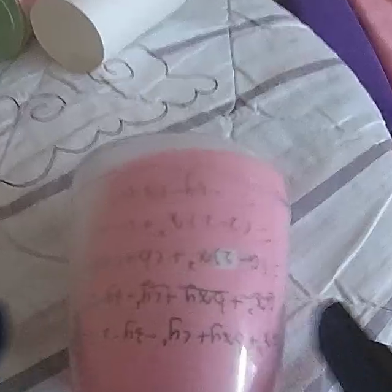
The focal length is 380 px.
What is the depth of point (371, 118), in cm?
20.0
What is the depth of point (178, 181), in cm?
9.6
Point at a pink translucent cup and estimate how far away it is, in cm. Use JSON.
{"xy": [178, 288], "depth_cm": 8.3}
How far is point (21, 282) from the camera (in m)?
0.135
